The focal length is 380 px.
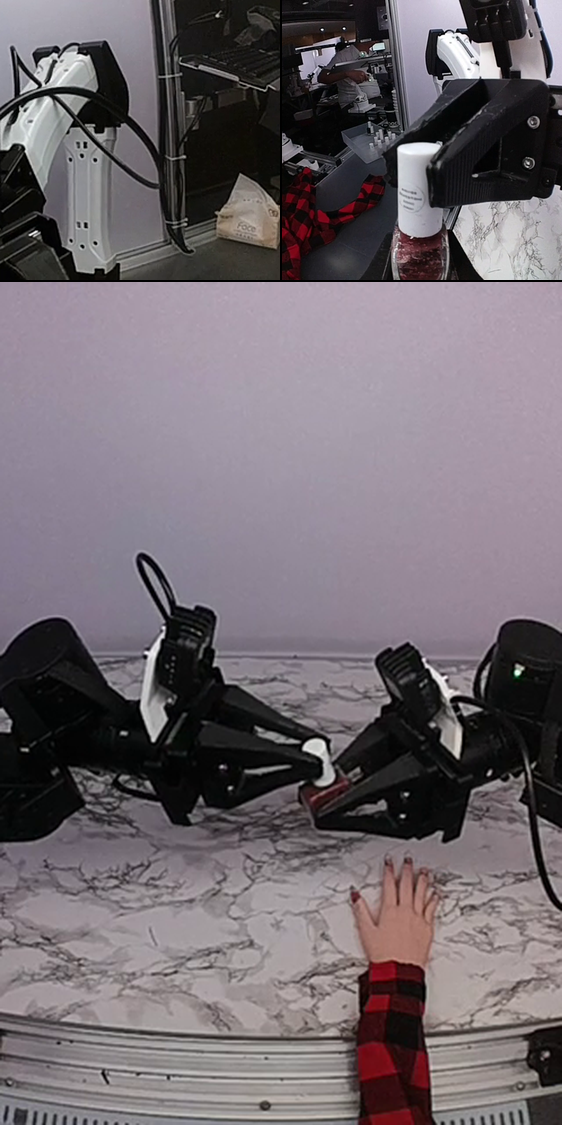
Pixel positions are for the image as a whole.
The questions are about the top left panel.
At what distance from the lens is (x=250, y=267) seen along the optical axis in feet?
2.306

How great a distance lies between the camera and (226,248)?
2.552ft

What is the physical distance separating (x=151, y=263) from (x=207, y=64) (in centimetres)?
40.3

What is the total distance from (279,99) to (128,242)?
90.3 cm

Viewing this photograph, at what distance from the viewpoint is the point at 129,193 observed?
2.522ft

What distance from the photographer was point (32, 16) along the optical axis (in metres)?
0.606

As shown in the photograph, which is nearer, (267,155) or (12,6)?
(12,6)

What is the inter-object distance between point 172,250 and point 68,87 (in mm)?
520

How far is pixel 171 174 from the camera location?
776 millimetres

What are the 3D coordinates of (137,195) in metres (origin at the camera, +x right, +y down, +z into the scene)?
(-0.005, 0.114, 0.779)

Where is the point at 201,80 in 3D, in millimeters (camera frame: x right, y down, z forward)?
(125, -117, 755)

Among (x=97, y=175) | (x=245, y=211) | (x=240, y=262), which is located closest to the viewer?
(x=97, y=175)

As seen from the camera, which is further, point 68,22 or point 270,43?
point 270,43

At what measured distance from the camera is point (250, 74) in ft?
2.089

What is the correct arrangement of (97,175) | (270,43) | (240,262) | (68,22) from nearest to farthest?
(97,175) < (68,22) < (240,262) < (270,43)

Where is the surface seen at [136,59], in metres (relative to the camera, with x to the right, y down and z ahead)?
(-0.006, -0.151, 0.708)

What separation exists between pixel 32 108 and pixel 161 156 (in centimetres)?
45.0

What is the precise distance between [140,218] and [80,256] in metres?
0.316

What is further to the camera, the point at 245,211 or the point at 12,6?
the point at 245,211

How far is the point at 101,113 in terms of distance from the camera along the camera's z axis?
18.42 inches

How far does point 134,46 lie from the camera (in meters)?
0.701

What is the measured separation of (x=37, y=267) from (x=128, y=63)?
592mm

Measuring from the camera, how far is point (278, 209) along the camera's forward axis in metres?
0.752
